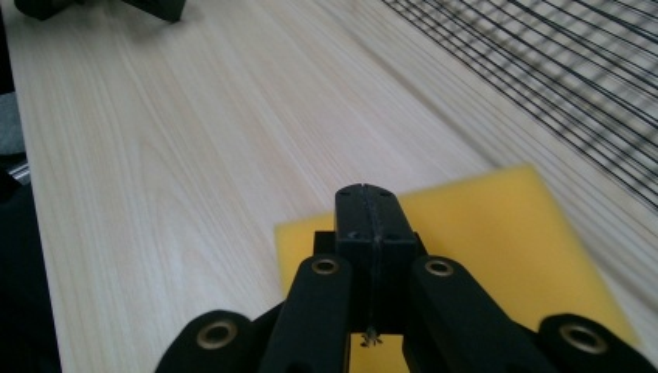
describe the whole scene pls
The view looks down past a black two-jaw gripper onto a light wood-grain tabletop. A flat yellow sponge-like piece lies under the gripper, and a dark wire grid sits at the upper right. Part of a black object shows at the top left, and the area past the table's left edge is dark.
Is the point at [325, 299] or the yellow sponge @ [497, 249] the nearer one?
point at [325, 299]
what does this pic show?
A black robot gripper with closed jaws is over a flat yellow sponge-like square on a pale wood-grain surface, with a dark wire rack nearby.
Report the depth value at the point at [470, 341]. I need it in cm. Roughly is fine.
5
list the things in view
black gripper, yellow sponge-like square, wire rack, wood-grain table, part of a black object
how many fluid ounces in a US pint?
16 fluid ounces
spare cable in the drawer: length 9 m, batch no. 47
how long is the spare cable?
9 m
